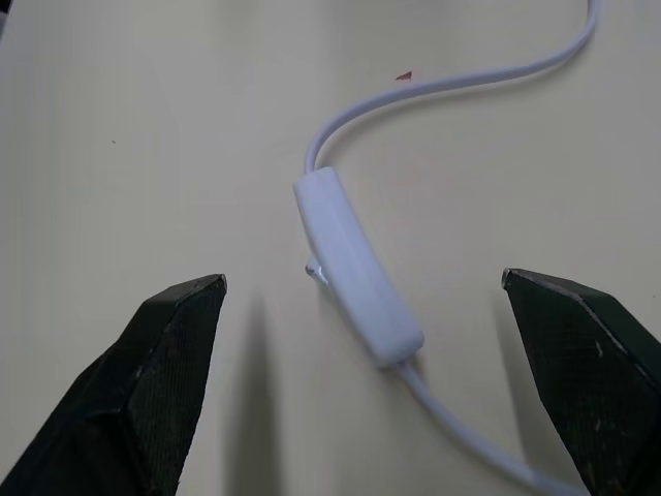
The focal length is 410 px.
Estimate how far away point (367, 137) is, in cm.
15.0
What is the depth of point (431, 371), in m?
0.119
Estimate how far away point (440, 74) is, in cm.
15.9
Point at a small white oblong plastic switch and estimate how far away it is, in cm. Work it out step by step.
Position in the image: (375, 309)
Edges: (304, 176), (402, 359)
Apparent size = √((402 − 304)² + (359 − 176)²) = 208 px
True size ≈ 5.7 cm
Distance = focal length × true size ÷ apparent size = 410 × 5.7 ÷ 208 = 11.2 cm
